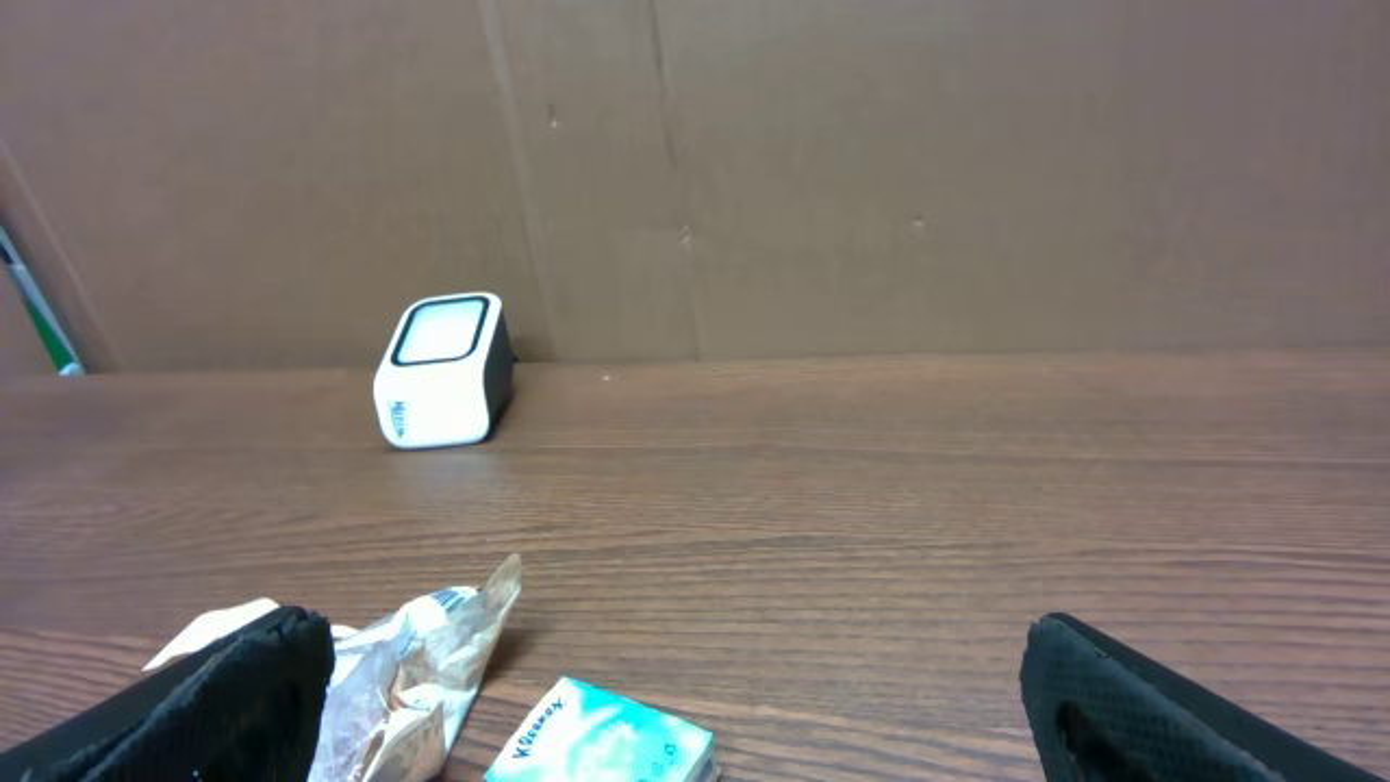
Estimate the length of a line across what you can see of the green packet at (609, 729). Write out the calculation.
Physical size ≈ 7.5 cm
Edges: (517, 729), (706, 729)
Size in the image = 706 - 517 = 189 px
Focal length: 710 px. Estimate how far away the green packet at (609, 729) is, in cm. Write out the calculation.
Distance from the camera = focal length * physical size / size in the image = 710 * 7.5 / 189 = 28.2 cm
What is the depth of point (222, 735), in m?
0.074
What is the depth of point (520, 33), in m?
0.568
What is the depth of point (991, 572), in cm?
35.8
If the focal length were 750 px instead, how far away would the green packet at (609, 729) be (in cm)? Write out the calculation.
Distance from the camera = focal length * physical size / size in the image = 750 * 7.5 / 189 = 29.8 cm
